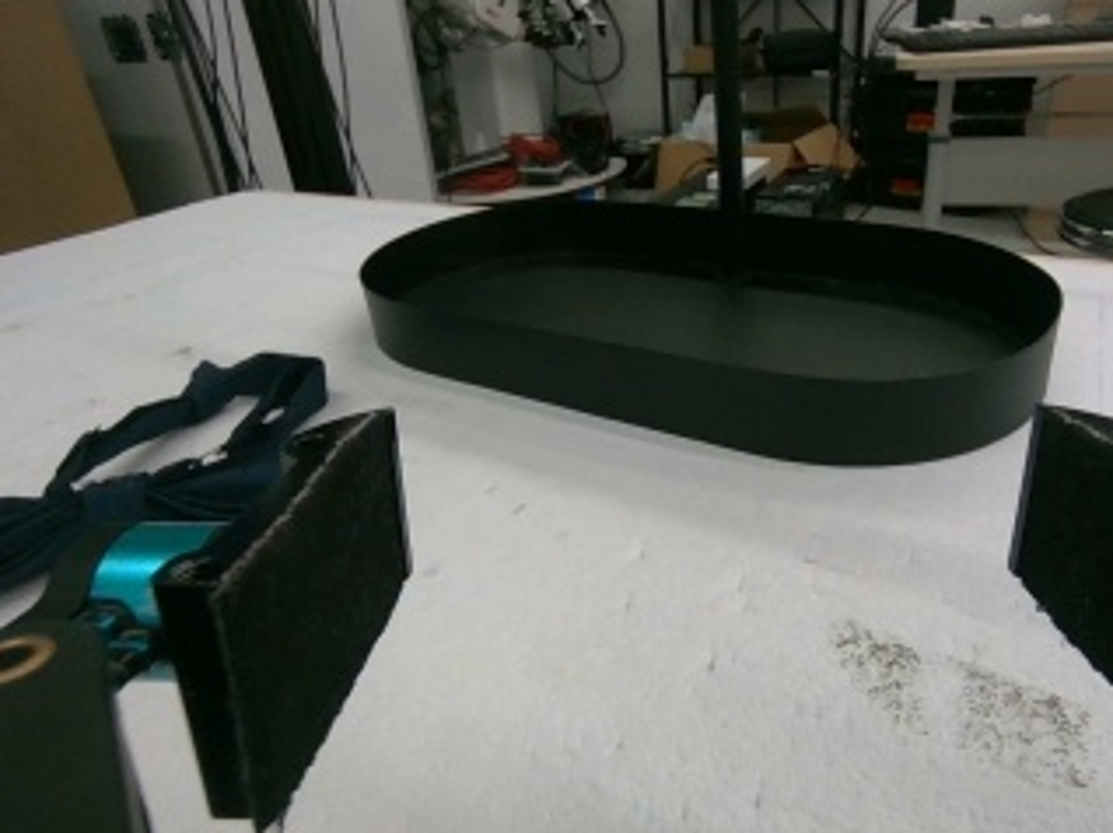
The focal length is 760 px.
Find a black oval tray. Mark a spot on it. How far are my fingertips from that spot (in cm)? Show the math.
Where the fingertips would meet: at (689, 463), depth ≈ 11.2 cm
Black oval tray: at (796, 341), depth ≈ 31.2 cm
Forward = object depth - fingertip depth = 31.2 - 11.2 = 20.0 cm
Right of the fingertips ≈ 6.0 cm
Down from the fingertips ≈ -3.8 cm
Distance = √(forward² + right² + down²) = √(20.0² + 6.0² + (-3.8)²) = 21.2 cm
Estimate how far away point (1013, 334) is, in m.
0.296
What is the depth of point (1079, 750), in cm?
14.2
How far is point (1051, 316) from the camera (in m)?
0.259
